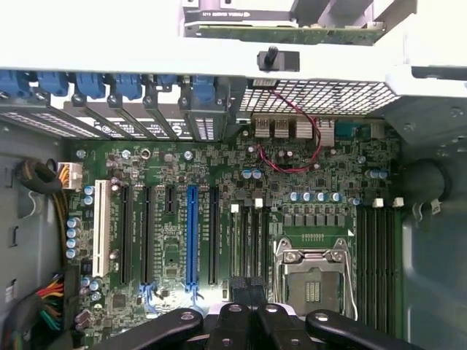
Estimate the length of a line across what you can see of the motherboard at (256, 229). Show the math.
True span ≈ 31.7 cm
Endpoints: (70, 243), (399, 220)
Span in pixels = √((399 - 70)² + (243 - 220)²) = 330 px
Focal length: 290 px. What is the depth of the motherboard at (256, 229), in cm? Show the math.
Depth = focal length · true span / span in pixels = 290 · 31.7 / 330 = 27.9 cm
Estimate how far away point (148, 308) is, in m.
0.264
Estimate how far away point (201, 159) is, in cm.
27.9
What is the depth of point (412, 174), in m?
0.273
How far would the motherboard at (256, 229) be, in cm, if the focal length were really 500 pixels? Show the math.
Depth = focal length · true span / span in pixels = 500 · 31.7 / 330 = 48.0 cm
